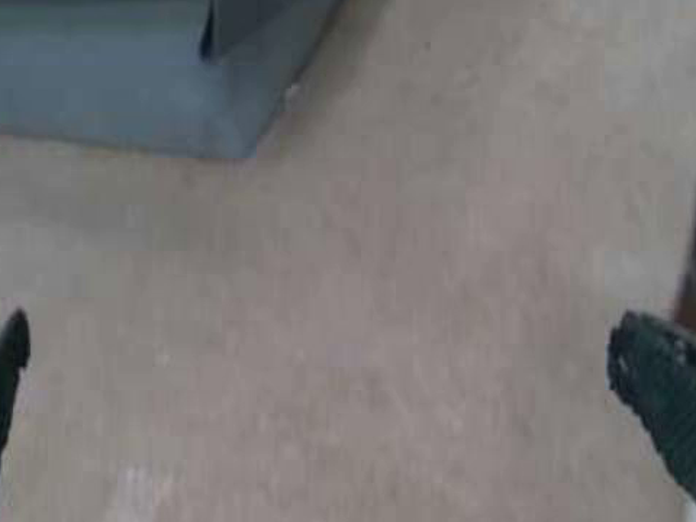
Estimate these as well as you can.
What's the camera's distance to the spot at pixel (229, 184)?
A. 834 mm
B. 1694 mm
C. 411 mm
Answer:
A
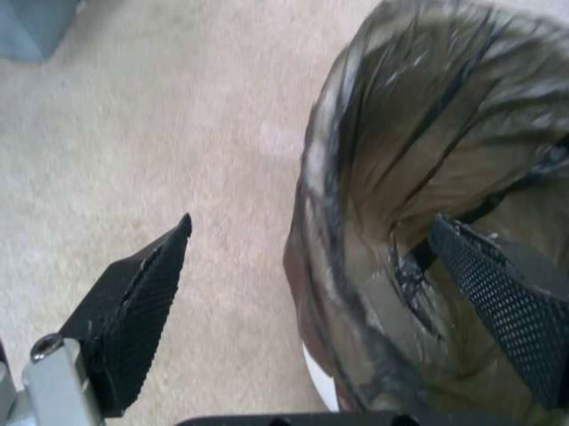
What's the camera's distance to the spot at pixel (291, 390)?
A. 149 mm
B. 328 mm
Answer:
B
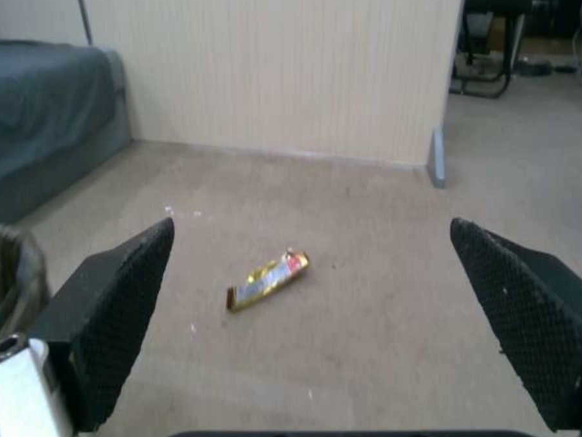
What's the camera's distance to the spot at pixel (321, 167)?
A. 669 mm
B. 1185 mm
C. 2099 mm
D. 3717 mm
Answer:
B
